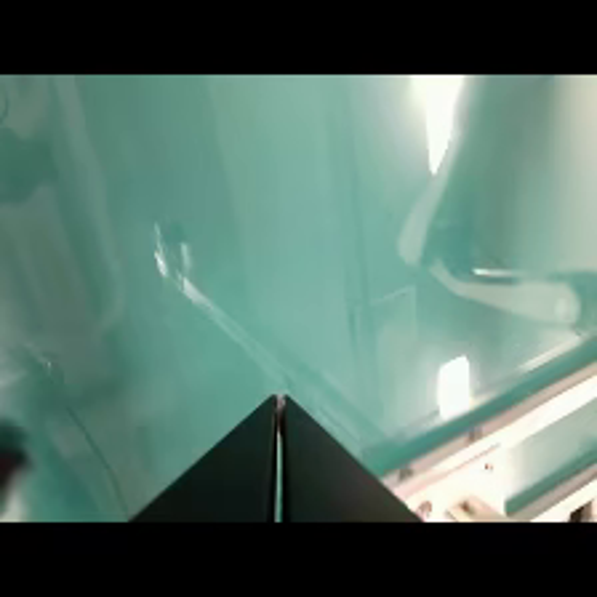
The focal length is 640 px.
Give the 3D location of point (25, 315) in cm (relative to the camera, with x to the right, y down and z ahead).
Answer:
(-12.7, 0.4, 32.2)

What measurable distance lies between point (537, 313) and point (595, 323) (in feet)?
0.26

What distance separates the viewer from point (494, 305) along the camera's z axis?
1.573 ft

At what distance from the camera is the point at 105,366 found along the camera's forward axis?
1.155 feet

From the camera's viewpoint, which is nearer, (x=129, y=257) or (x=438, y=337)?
(x=129, y=257)

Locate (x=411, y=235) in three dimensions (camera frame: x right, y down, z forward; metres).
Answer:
(0.087, -0.048, 0.418)

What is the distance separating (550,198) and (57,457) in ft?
1.23

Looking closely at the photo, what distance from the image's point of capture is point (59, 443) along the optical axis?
35.6cm

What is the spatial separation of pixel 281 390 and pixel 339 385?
46 millimetres

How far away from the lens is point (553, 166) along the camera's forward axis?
45.4cm

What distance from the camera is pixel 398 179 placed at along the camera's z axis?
396 mm

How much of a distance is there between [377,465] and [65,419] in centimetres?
24.0

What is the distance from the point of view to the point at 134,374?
36.2 centimetres

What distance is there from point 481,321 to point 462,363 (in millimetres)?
36

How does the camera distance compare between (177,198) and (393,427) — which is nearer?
(177,198)

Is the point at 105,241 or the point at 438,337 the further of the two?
the point at 438,337

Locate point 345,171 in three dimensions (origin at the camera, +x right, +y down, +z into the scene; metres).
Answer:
(0.039, -0.080, 0.376)

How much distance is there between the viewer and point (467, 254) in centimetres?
44.8

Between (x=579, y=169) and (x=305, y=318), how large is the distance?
0.24 m

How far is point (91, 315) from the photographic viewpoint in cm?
33.8

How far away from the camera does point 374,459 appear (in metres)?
0.48
